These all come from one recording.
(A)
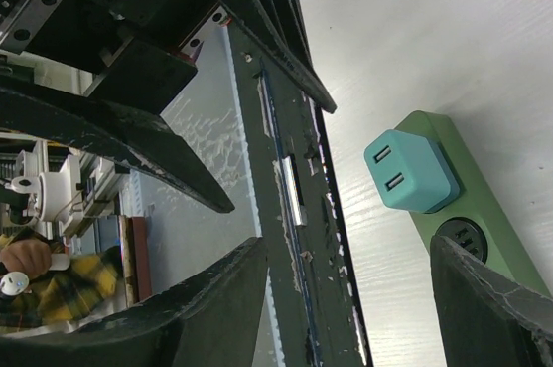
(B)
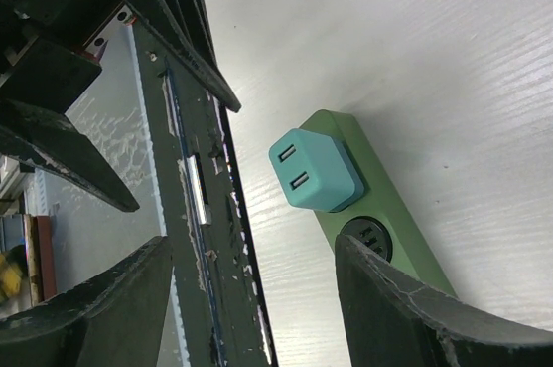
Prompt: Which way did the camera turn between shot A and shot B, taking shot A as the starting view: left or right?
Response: right

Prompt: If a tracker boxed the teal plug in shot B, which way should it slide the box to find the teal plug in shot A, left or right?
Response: right

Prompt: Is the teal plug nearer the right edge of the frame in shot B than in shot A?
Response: no

